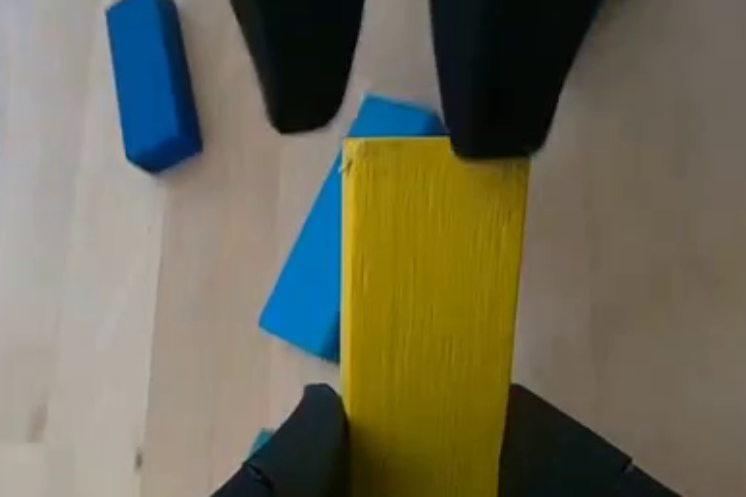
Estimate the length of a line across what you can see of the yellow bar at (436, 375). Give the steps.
Physical size ≈ 2.4 cm
Edge pixels: (342, 374), (508, 376)
Size in the image = √((508 - 342)² + (376 - 374)²) = 166 px
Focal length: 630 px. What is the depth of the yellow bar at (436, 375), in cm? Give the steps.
Depth = focal length × physical size / size in the image = 630 × 2.4 / 166 = 9.1 cm
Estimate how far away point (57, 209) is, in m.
0.252
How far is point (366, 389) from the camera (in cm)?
9.2
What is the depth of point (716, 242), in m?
0.154
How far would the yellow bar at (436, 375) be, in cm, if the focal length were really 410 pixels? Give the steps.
Depth = focal length × physical size / size in the image = 410 × 2.4 / 166 = 5.9 cm
